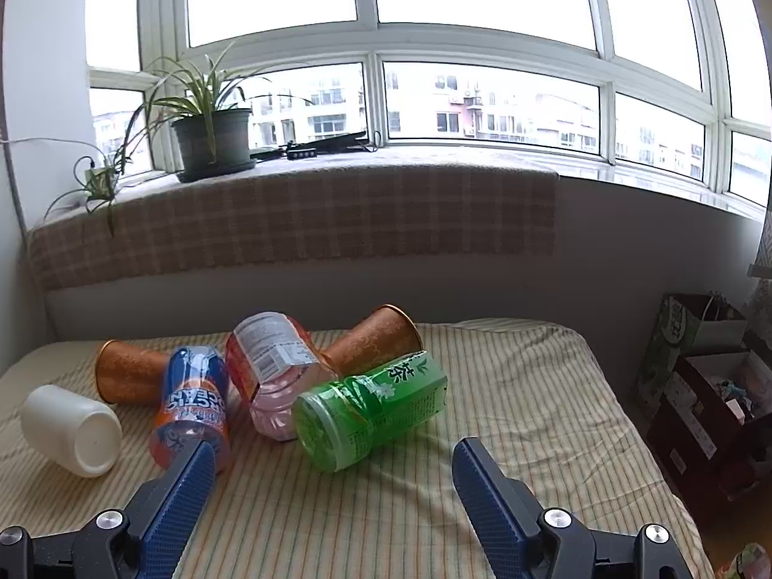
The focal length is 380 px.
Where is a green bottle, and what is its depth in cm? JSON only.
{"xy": [342, 420], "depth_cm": 25.9}
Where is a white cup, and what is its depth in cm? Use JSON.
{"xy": [69, 428], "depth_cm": 25.4}
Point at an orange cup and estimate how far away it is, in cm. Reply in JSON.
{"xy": [127, 372], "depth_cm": 34.2}
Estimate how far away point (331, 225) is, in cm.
51.5
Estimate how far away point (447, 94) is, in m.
1.029
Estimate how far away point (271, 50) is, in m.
0.945
